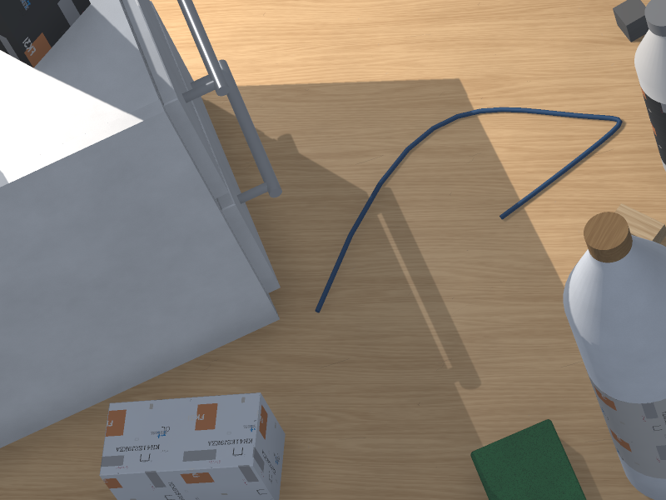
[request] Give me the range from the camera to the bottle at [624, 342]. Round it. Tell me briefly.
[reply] Estimated at 1.7 meters.
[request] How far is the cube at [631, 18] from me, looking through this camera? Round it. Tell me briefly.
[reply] 2.1 meters, roughly.
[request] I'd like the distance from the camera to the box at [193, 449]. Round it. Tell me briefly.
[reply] Maybe 1.9 meters.
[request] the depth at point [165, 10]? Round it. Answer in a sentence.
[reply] The camera is 2.3 meters from point [165, 10].
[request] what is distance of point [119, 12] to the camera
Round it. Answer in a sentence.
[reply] Point [119, 12] sits about 1.9 meters away.
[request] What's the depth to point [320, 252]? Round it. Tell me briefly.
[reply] 2.1 meters from the camera.
